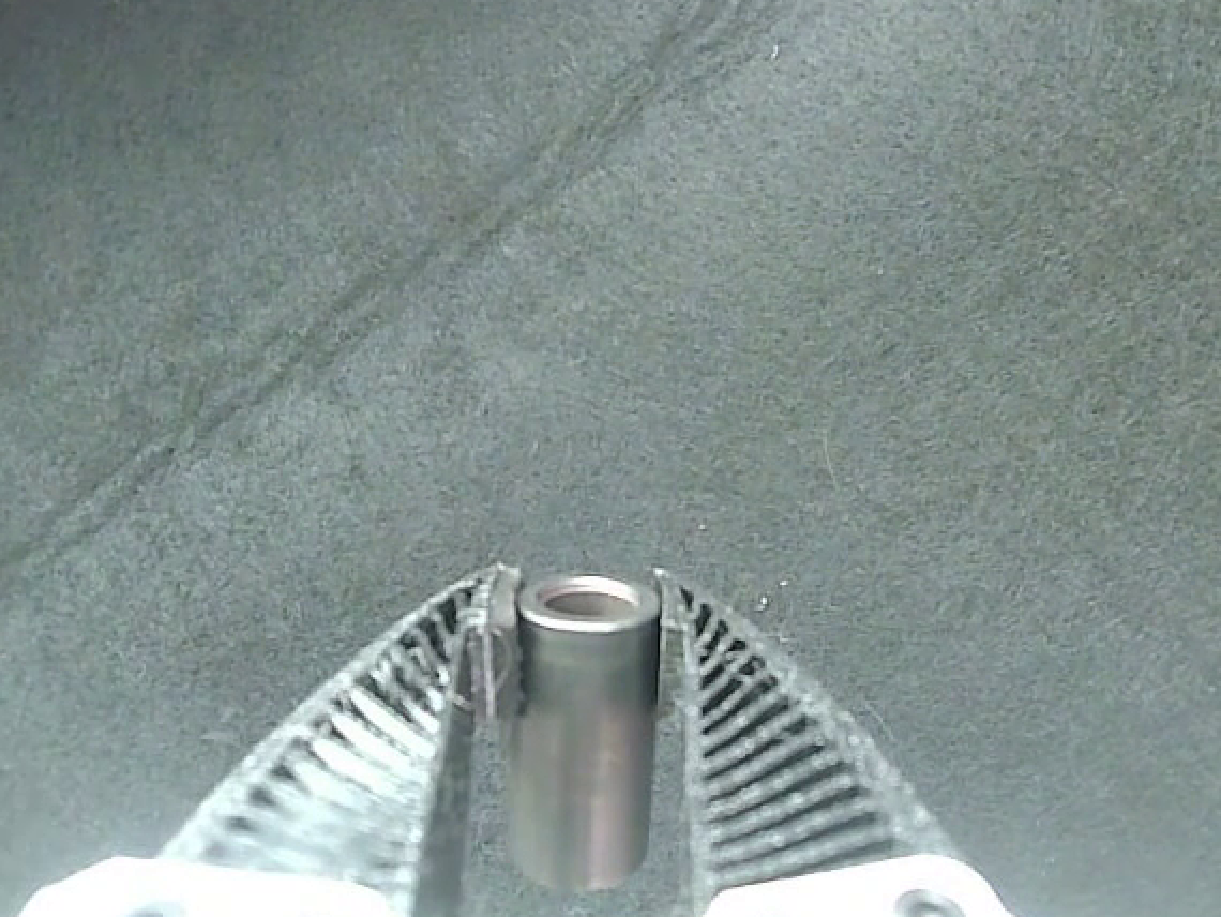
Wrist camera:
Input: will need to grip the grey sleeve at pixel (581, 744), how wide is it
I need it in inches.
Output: Just about 0.8 inches.
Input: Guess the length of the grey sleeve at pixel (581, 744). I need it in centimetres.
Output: I make the grey sleeve at pixel (581, 744) about 4.0 centimetres.
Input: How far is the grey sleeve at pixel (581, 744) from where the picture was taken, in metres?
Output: Depth: 0.122 metres.
